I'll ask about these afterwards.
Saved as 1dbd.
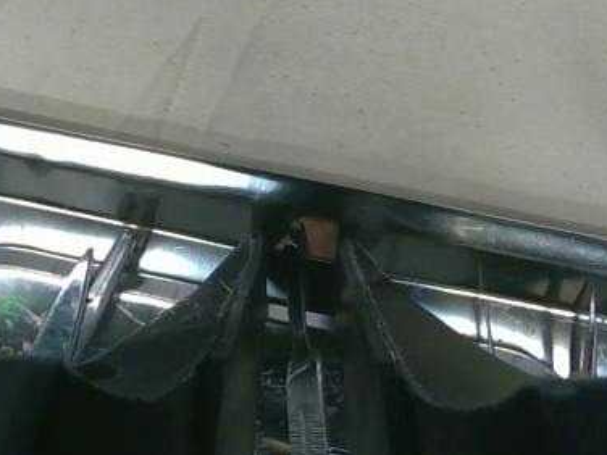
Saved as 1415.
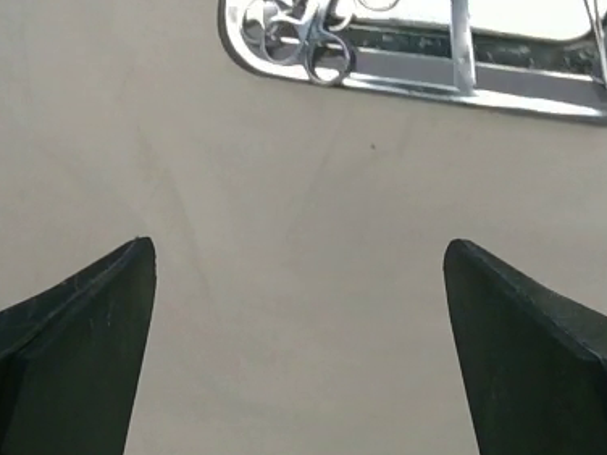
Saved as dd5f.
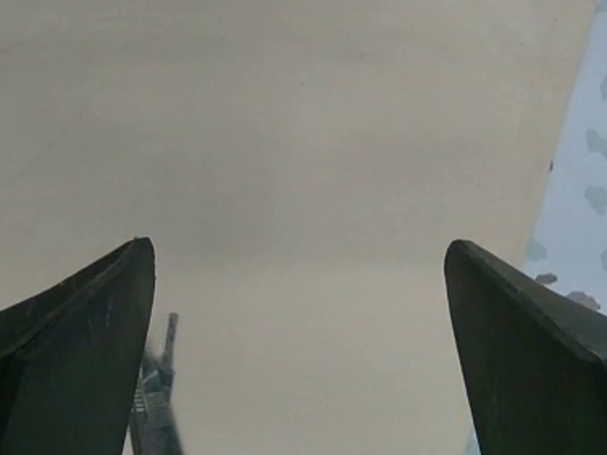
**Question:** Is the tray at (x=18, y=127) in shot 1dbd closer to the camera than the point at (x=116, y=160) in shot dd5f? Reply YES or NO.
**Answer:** YES

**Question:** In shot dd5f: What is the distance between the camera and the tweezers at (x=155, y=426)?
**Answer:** 13.2 in

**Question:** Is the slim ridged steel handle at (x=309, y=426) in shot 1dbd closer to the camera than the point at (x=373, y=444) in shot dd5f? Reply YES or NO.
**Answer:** YES

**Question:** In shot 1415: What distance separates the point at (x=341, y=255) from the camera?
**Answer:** 14.9 in

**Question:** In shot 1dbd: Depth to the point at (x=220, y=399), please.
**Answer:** 3.4 in

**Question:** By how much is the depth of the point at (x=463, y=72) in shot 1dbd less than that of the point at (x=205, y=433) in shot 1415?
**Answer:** 11.9 in

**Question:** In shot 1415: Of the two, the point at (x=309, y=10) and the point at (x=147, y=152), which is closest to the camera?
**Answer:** The point at (x=309, y=10)

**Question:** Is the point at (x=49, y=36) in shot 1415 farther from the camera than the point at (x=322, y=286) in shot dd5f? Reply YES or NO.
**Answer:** YES

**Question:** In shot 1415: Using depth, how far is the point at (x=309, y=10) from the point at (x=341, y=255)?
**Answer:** 5.6 in

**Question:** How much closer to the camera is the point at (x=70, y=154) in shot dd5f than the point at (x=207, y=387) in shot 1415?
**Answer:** 6.5 in

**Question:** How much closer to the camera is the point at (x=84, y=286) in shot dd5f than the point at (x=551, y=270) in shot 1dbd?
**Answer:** 1.2 in

